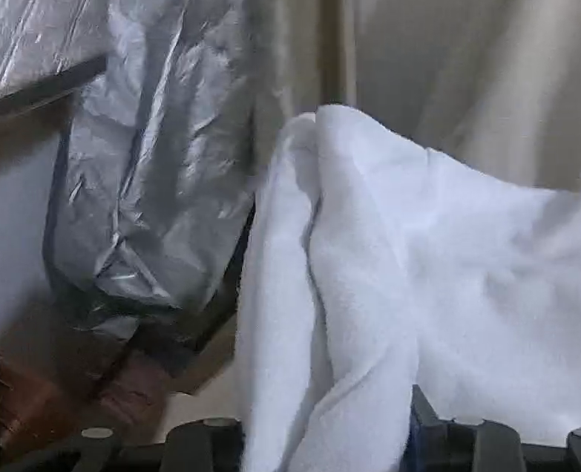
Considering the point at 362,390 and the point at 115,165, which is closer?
the point at 362,390

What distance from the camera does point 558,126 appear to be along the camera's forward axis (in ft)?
2.501

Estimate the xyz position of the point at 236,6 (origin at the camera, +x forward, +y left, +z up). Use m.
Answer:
(0.866, 0.095, 0.382)

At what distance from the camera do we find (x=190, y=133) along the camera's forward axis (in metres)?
0.895

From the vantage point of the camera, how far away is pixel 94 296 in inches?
32.84

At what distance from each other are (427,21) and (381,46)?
4.55 inches

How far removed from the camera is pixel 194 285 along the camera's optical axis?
0.909 metres

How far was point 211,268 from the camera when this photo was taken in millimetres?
936

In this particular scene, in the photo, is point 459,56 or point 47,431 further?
point 459,56

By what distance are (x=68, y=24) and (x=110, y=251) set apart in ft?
1.233

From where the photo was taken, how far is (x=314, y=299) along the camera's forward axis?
0.140m

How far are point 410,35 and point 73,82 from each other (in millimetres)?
786

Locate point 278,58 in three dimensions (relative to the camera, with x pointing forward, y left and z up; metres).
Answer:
(0.942, 0.024, 0.312)

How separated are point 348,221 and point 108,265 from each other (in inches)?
28.68

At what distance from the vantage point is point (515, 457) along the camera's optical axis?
0.267 ft

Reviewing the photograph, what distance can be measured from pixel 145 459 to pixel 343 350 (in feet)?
0.172

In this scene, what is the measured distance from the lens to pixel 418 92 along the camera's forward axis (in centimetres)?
115.1

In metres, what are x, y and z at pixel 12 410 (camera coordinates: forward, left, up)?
(0.453, 0.263, -0.156)

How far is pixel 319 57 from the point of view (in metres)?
1.037

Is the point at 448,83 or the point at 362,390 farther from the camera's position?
the point at 448,83

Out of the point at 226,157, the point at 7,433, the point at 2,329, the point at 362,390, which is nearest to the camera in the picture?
the point at 362,390

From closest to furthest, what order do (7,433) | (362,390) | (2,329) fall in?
1. (362,390)
2. (7,433)
3. (2,329)

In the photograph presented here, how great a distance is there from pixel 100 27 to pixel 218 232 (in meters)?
0.455
